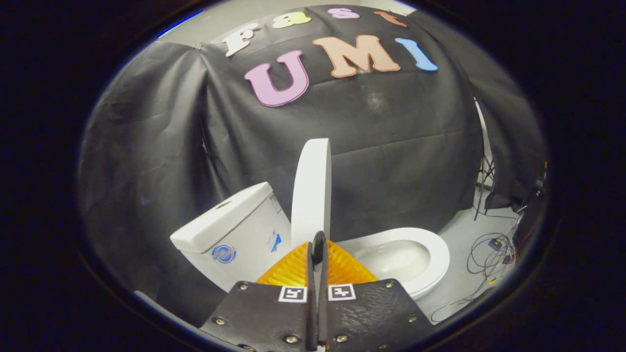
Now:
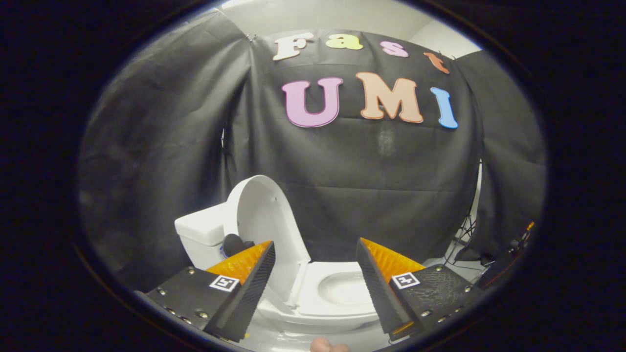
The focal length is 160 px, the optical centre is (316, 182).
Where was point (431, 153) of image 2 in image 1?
[420, 98]
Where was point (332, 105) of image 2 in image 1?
[300, 76]
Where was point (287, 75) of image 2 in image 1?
[245, 64]
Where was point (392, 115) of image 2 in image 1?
[366, 68]
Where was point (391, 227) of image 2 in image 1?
[408, 182]
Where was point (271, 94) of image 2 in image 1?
[237, 86]
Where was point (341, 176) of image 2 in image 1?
[337, 143]
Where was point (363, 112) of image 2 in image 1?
[333, 73]
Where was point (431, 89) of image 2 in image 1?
[396, 39]
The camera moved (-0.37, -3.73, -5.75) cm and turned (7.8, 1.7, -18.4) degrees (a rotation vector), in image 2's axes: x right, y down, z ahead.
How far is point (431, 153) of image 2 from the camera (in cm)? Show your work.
Match in image 1: (420, 98)
Lens distortion: too large to triangulate
Depth ≈ 64.8 cm
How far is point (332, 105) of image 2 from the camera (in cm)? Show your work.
Match in image 1: (300, 76)
Lens distortion: too large to triangulate
Depth ≈ 67.2 cm
